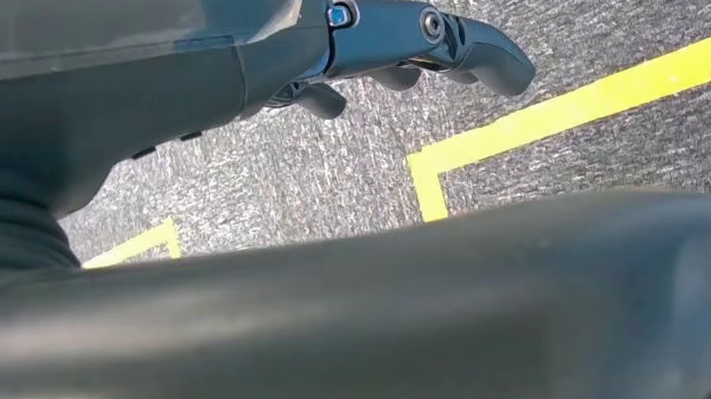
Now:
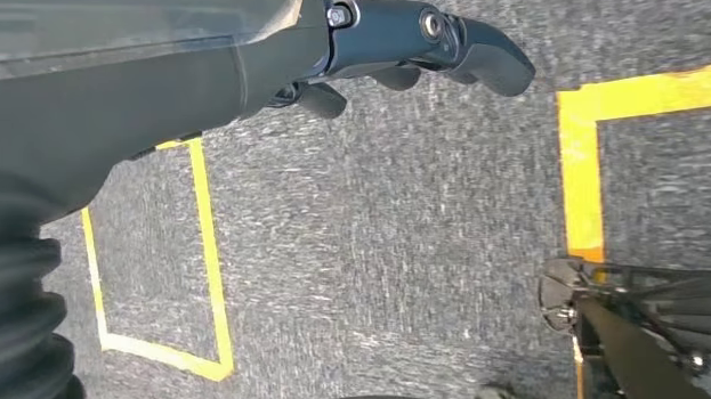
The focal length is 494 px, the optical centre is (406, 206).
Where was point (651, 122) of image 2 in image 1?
[680, 104]
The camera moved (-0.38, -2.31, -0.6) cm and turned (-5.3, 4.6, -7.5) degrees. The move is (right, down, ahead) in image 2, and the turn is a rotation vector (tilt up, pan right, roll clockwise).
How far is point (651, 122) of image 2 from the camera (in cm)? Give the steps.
Match in image 1: (680, 104)
Lens distortion: small
Without the rotation = (680, 104) rotated by (5.3, -4.6, 7.5) degrees = (649, 94)
Shift in y = 94 - 122 = -28 px
Pixels from centre = 94 - 206 = -112 px
Depth = (focal length * move down - pixels from centre * move ahead) / shift = (494 * (-2.31) - (-112) * (-0.6)) / (-28) = (-1141.14 - 67.2) / (-28) = -1208.34 / (-28) = 43.2 cm
